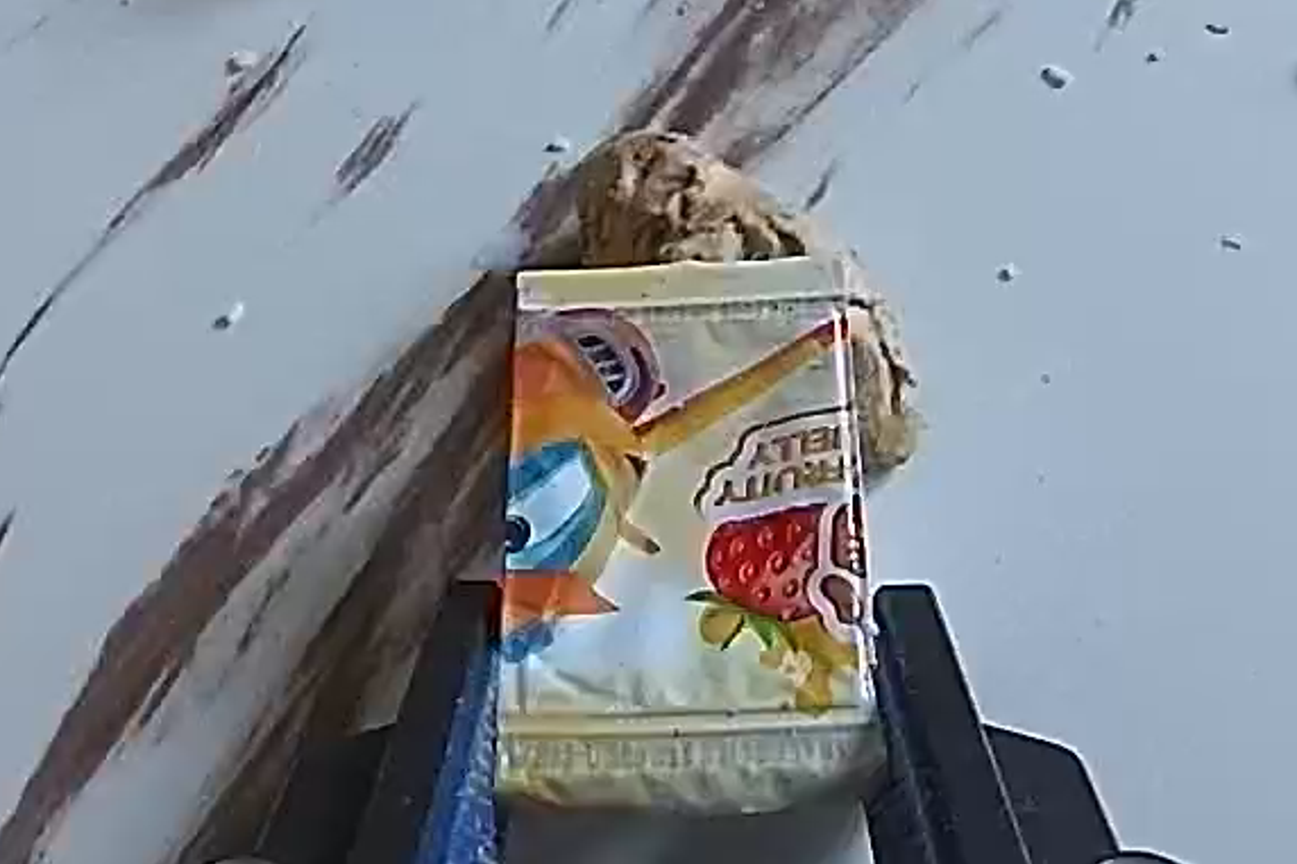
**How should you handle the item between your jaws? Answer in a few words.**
Grip gently, without squeezing hard.

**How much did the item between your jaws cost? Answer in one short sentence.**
I can't tell its price from the photo.

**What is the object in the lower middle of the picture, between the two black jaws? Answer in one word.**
Packet

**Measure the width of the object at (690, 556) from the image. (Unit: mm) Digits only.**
29

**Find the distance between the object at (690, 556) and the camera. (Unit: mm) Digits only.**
111

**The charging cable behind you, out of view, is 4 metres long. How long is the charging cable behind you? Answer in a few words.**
4 metres long.

